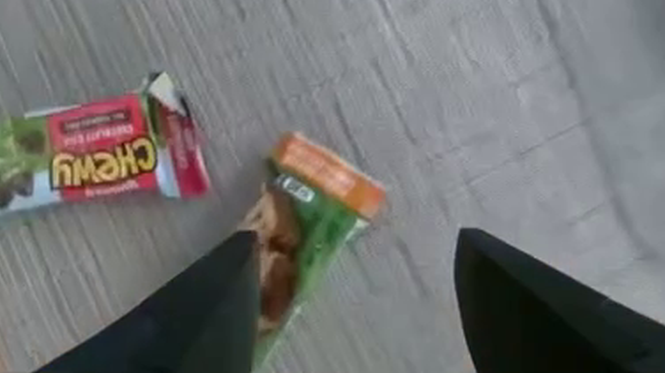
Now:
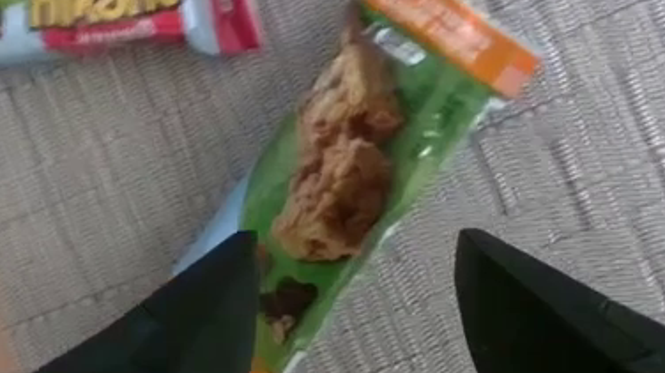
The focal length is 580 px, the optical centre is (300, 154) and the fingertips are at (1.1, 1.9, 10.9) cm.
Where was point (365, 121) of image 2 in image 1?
[278, 240]
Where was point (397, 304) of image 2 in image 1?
[306, 360]
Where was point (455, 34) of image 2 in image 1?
[333, 179]
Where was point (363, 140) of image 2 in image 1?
[278, 253]
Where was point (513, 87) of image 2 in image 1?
[371, 211]
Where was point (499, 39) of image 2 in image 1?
[361, 181]
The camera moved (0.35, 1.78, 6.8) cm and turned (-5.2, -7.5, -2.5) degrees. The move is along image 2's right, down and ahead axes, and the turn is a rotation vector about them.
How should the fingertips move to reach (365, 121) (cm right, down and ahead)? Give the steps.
In image 1: (278, 240)
Lens distortion: small
Without the rotation = (278, 240) rotated by (5.2, 7.5, 2.5) degrees = (351, 188)
Shift in y = 188 - 121 = 67 px
Pixels from centre = 188 - 154 = 34 px
Depth = (focal length * move down - pixels from centre * move ahead) / shift = (580 * 1.78 - 34 * 6.8) / 67 = (1032.4 - 231.2) / 67 = 801.2 / 67 = 12.0 cm
Right of the camera = (x - centre x) * depth / focal length = (365 - 300) * 12.0 / 580 = 1.3 cm
Down from the camera = (y - centre y) * depth / focal length = (121 - 154) * 12.0 / 580 = -0.7 cm
From the fingertips = (right, down, depth) - fingertips = (1.3, -0.7, 12.0) - (1.1, 1.9, 10.9) = (0.2, -2.6, 1.1) cm
Between the fingers? no
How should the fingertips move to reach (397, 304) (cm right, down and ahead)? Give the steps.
In image 1: (306, 360)
Lens distortion: small
Without the rotation = (306, 360) rotated by (5.2, 7.5, 2.5) degrees = (374, 306)
Shift in x = 374 - 397 = -23 px
Pixels from centre = 374 - 300 = 74 px
Depth = (focal length * move right - pixels from centre * move ahead) / shift = (580 * 0.35 - 74 * 6.8) / (-23) = (203 - 503.2) / (-23) = -300.2 / (-23) = 13.1 cm
Right of the camera = (x - centre x) * depth / focal length = (397 - 300) * 13.1 / 580 = 2.2 cm
Down from the camera = (y - centre y) * depth / focal length = (304 - 154) * 13.1 / 580 = 3.4 cm
From the fingertips = (right, down, depth) - fingertips = (2.2, 3.4, 13.1) - (1.1, 1.9, 10.9) = (1.1, 1.5, 2.2) cm
Between the fingers? no
